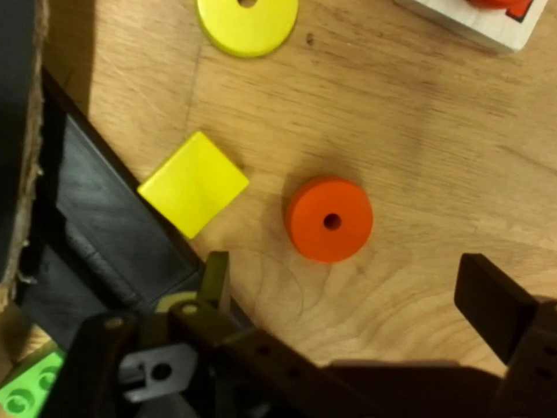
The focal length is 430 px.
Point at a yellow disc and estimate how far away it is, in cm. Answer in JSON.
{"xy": [246, 31], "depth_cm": 15.2}
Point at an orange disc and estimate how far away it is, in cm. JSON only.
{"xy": [329, 218], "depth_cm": 18.1}
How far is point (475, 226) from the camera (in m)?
0.197
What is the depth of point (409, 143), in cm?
18.1
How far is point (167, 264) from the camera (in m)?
0.170
